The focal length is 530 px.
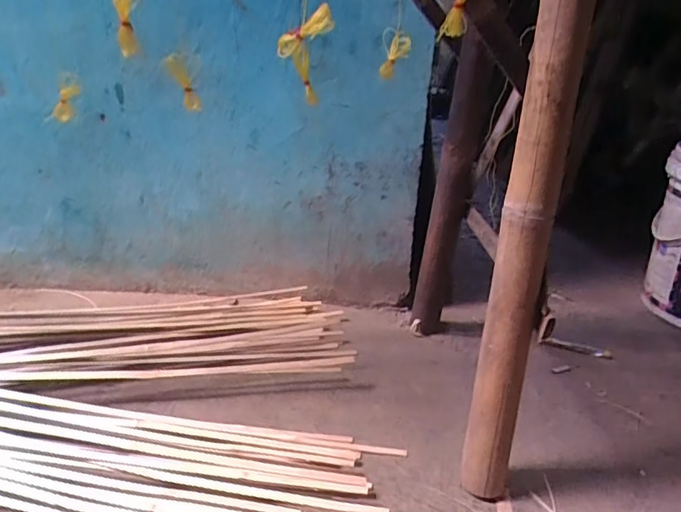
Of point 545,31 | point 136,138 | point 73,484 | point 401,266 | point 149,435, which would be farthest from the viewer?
point 401,266

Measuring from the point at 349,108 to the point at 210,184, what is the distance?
0.316 m

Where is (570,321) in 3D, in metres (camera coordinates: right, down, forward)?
(0.502, 0.142, 1.169)

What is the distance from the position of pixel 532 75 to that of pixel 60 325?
84.4 centimetres

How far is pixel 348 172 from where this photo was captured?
3.449 feet

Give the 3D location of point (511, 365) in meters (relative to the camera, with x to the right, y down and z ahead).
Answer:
(0.212, 0.136, 0.665)

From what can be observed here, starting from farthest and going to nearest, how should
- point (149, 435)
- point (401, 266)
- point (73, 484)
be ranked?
point (401, 266), point (149, 435), point (73, 484)

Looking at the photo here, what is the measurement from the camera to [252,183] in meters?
1.051

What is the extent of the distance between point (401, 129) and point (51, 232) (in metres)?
0.755

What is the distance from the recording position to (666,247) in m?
1.195

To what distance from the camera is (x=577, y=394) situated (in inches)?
37.81

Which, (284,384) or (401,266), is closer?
(284,384)

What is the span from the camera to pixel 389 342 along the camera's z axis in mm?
1073

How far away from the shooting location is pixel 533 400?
92.7 cm

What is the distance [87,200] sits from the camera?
1.087 m

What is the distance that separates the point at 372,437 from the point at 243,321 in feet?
1.176

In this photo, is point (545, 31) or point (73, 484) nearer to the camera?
point (545, 31)

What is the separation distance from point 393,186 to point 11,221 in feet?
2.622

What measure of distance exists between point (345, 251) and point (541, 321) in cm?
55.5

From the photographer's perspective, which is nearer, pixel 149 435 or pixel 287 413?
pixel 149 435

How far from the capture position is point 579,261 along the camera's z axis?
1534mm

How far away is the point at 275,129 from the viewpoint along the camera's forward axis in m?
0.990

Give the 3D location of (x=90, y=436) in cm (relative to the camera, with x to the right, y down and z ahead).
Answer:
(-34.8, 25.2, 74.6)
